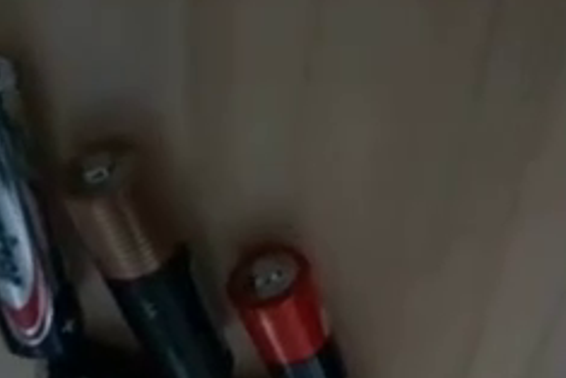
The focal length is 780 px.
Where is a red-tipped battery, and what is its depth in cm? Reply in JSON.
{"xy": [299, 355], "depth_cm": 13.5}
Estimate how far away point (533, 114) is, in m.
0.122
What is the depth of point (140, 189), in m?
0.121
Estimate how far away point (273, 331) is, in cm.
13.2
